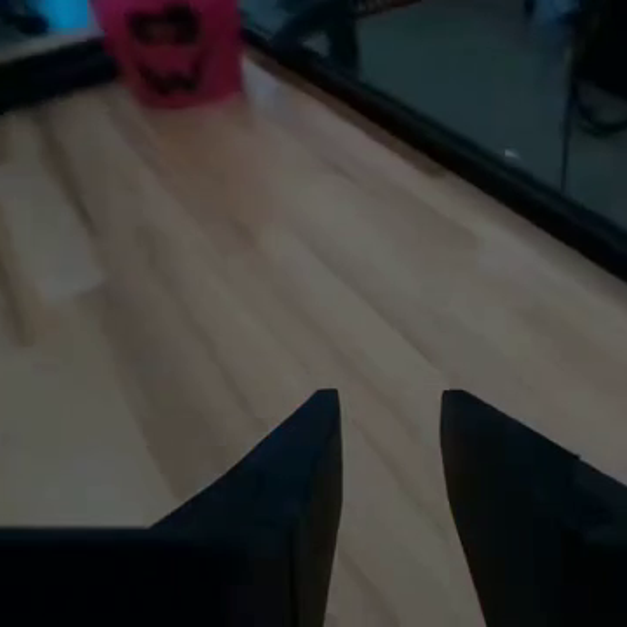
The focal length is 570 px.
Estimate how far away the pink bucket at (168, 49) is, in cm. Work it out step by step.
Physical size ≈ 11.4 cm
Opposite edges: (112, 54), (241, 54)
Size in pixels = 241 − 112 = 129 px
Distance from the camera = focal length × physical size ÷ size in pixels = 570 × 11.4 ÷ 129 = 50.4 cm
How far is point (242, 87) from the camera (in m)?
0.552
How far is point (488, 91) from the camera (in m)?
2.264
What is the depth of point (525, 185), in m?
0.379
